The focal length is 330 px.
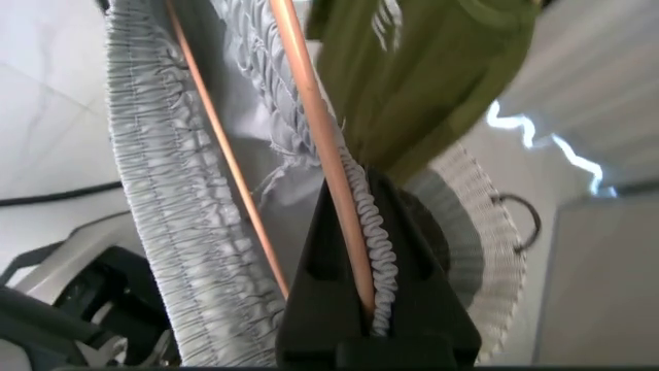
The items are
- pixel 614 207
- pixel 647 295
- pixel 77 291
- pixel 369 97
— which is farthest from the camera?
pixel 614 207

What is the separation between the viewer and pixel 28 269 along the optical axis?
2.450ft

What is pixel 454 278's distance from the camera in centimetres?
101.0

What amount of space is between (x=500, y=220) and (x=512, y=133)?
0.86m

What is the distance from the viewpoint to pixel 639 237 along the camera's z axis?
1.12 m

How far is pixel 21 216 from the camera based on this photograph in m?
0.95

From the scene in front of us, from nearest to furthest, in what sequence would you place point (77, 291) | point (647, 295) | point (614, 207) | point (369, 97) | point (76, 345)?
point (76, 345)
point (369, 97)
point (77, 291)
point (647, 295)
point (614, 207)

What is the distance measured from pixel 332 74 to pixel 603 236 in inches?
49.89

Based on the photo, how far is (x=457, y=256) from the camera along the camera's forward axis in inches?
41.09

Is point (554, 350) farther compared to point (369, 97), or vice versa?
point (554, 350)

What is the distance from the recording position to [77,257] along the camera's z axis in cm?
73.8

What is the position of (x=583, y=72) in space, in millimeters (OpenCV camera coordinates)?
(908, -398, 1155)

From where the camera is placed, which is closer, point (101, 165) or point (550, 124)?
point (101, 165)

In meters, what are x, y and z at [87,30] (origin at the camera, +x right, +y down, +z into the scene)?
(-0.834, -0.536, 1.131)

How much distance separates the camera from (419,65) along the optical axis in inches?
15.94

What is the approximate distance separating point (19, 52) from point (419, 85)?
4.369ft

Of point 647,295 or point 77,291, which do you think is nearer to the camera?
point 77,291

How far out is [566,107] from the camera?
1.32m

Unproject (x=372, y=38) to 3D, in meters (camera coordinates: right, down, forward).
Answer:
(0.066, -0.216, 0.486)

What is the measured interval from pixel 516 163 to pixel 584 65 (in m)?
0.48

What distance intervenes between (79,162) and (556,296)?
5.856 feet

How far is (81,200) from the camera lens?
100.5cm

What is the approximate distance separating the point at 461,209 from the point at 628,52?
74.0cm
